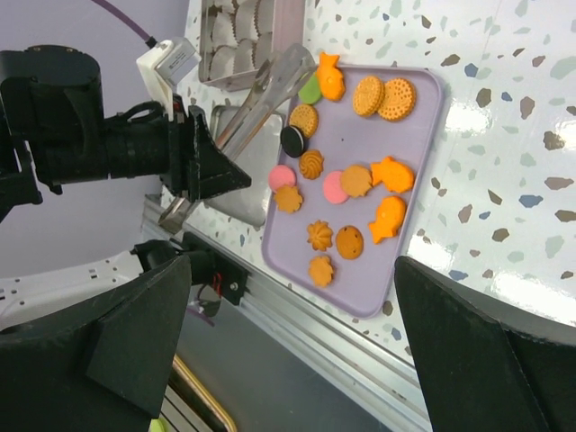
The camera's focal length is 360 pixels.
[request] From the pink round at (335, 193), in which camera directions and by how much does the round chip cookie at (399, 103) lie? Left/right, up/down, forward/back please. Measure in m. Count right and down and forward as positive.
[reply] [0.066, -0.099, -0.067]
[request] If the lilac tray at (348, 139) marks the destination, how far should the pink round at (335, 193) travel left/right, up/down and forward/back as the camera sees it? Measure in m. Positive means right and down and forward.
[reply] [0.017, -0.071, -0.009]
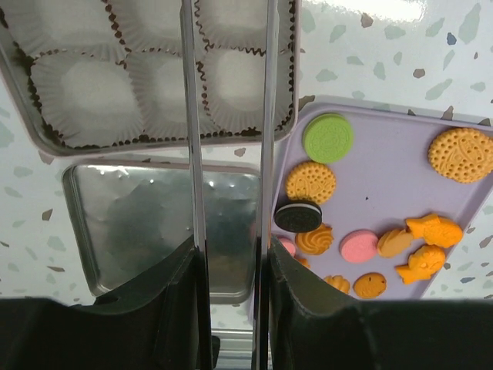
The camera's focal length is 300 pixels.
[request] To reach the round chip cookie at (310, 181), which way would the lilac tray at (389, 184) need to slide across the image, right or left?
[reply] left
